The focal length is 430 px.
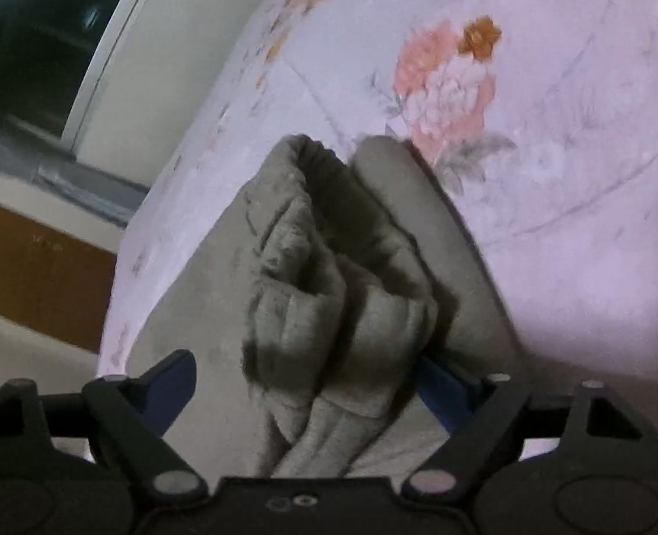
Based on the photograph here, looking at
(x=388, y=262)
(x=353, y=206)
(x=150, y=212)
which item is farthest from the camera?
(x=150, y=212)

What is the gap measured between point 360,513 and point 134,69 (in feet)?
6.232

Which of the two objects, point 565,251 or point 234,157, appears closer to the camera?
point 565,251

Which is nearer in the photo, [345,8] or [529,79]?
[529,79]

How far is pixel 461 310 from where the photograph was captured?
138 millimetres

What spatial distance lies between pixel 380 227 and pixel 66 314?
257.2 centimetres

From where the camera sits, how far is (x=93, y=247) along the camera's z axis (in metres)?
1.983

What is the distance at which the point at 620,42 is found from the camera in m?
0.124

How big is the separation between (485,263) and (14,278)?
2.582 meters

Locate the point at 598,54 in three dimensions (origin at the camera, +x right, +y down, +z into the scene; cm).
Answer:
(10.9, -8.4, 13.3)

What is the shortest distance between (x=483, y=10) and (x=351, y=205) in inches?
5.67

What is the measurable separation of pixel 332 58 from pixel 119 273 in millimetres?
1159

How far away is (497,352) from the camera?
12.9 centimetres

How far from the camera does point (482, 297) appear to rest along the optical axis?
0.455 feet

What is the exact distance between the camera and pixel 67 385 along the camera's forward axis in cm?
225.8

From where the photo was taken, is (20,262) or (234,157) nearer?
(234,157)

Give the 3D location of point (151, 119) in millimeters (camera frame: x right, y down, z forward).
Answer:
(-760, -637, 1677)

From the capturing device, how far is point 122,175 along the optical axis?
5.931ft

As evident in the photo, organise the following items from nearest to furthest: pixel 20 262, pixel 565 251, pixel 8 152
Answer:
pixel 565 251 < pixel 8 152 < pixel 20 262

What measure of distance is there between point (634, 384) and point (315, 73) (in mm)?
395

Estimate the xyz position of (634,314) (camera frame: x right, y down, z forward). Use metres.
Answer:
(0.088, 0.014, 0.101)

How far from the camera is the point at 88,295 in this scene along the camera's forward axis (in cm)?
215.0

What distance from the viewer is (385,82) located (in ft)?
0.888
